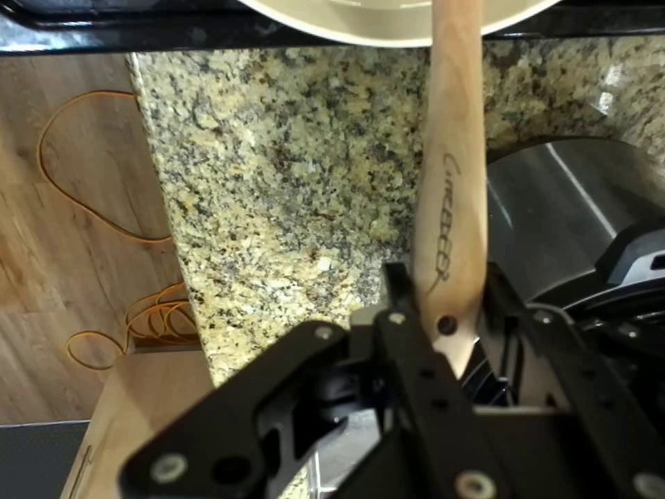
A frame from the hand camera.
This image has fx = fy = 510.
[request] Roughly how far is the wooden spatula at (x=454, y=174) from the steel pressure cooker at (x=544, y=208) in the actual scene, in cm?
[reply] 18.5
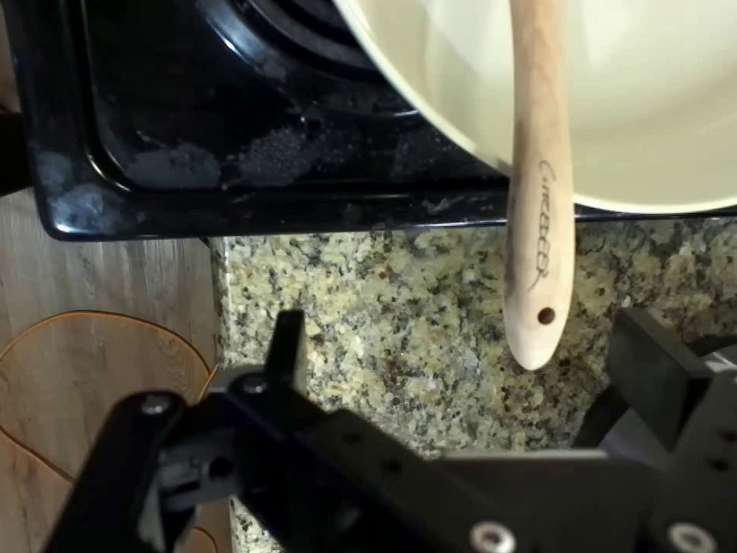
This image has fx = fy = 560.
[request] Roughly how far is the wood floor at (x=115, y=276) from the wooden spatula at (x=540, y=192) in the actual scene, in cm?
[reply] 115.9
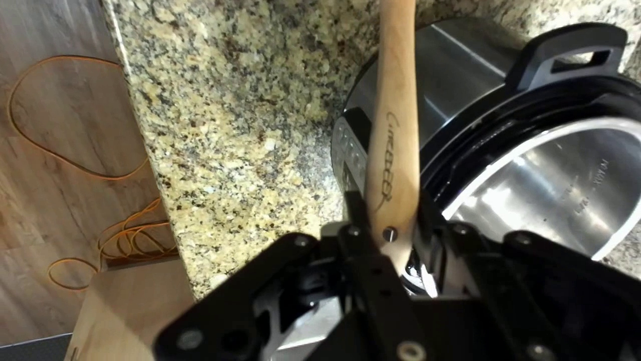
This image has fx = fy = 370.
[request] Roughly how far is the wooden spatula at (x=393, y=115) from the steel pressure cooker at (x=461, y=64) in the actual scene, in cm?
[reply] 15.9
